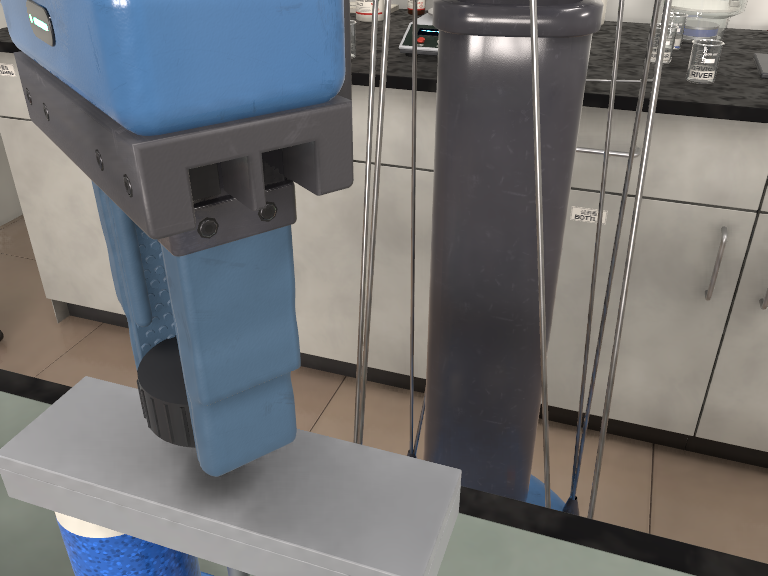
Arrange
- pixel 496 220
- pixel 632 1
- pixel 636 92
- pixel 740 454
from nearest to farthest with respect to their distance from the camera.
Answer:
pixel 496 220, pixel 636 92, pixel 740 454, pixel 632 1

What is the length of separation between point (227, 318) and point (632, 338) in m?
1.49

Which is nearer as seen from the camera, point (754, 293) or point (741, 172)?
point (741, 172)

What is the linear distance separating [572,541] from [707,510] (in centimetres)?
130.8

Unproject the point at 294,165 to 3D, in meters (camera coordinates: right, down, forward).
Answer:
(-0.021, -0.028, 0.165)

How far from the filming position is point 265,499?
0.734 ft

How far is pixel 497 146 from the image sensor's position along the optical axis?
2.619 feet

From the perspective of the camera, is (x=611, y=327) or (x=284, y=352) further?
(x=611, y=327)

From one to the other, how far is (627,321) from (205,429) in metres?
1.45

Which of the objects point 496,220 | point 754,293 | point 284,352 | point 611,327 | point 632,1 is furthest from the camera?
point 632,1

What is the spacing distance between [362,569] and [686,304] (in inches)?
55.50

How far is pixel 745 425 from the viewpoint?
155.4 cm

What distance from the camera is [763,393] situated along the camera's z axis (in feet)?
4.93

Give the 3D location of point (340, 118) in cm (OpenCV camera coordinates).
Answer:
(-0.9, -3.7, 15.5)

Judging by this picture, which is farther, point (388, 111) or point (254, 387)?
point (388, 111)

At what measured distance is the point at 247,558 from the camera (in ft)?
0.72

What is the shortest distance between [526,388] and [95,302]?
1.50m

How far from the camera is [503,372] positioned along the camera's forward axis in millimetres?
951

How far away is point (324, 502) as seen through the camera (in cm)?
22.3

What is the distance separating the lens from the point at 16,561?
1.362 ft

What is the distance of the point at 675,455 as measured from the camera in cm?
170.5

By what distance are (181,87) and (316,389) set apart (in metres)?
1.82

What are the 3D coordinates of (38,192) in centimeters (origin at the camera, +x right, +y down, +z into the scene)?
(-92.8, -25.6, 193.1)
